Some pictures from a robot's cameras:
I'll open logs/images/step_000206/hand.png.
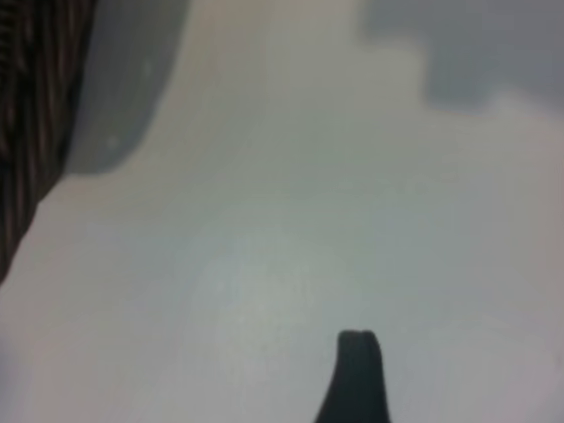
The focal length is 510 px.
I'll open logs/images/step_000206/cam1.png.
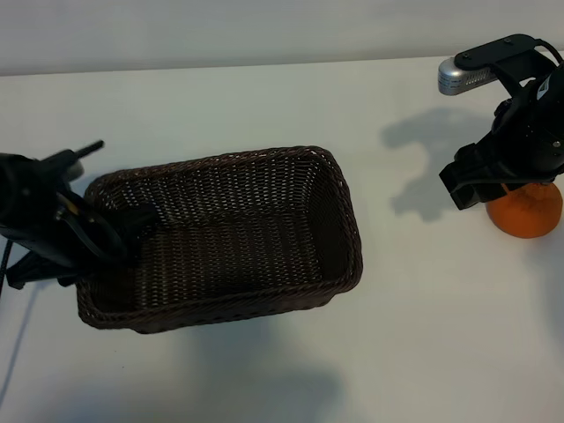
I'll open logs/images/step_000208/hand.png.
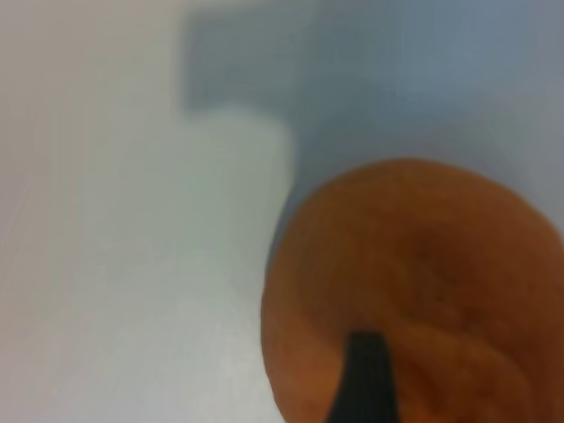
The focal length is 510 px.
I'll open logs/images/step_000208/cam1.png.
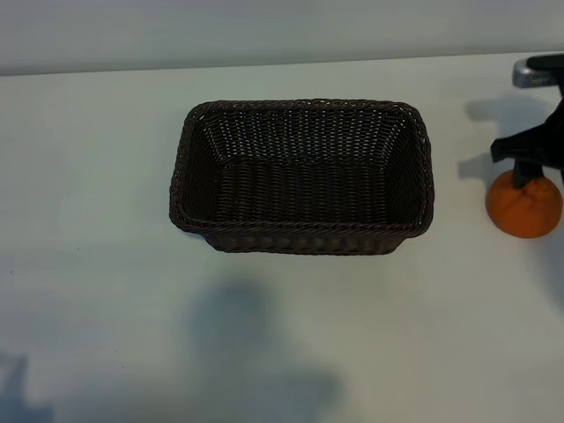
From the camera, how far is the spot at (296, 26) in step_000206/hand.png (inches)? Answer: 11.0 inches
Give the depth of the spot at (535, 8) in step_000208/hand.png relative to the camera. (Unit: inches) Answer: 7.4 inches
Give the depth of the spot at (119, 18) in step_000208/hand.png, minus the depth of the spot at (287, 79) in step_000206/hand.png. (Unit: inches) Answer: -3.5 inches
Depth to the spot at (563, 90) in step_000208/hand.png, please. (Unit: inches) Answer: 7.5 inches
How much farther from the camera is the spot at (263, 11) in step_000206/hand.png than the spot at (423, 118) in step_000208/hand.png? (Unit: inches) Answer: 3.5 inches
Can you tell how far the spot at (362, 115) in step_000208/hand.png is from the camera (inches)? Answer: 7.6 inches
